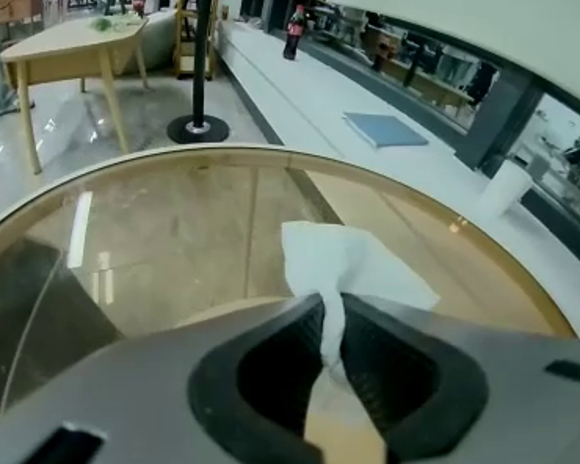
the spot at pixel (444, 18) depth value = 36.1 cm
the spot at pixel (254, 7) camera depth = 171.3 cm
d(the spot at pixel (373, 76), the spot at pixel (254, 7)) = 197.1 cm
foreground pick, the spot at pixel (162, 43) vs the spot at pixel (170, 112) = The spot at pixel (170, 112)
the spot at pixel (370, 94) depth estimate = 76.5 cm
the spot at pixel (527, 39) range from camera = 22.9 cm
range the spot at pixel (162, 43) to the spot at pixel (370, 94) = 163.2 cm
